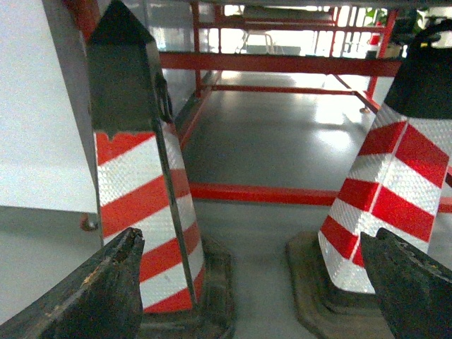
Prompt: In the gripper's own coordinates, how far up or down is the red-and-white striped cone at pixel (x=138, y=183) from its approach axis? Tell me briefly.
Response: The gripper should go 7.1 in down.

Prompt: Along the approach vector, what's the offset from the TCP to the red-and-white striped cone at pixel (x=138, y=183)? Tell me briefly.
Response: About 12.7 in along the axis.

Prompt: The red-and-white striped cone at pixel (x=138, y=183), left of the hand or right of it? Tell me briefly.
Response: Pretty sure it's left.

